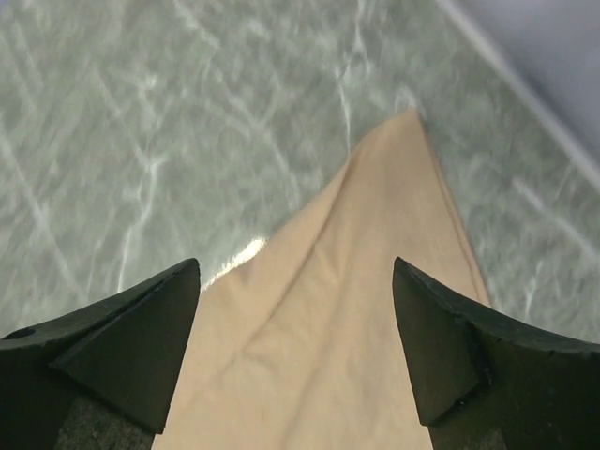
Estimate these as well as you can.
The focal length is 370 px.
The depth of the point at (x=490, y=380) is 3 in.
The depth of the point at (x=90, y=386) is 3 in.
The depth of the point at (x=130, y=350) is 4 in.
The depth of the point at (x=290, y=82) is 11 in.
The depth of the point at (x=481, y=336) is 3 in.
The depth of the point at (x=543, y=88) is 11 in.
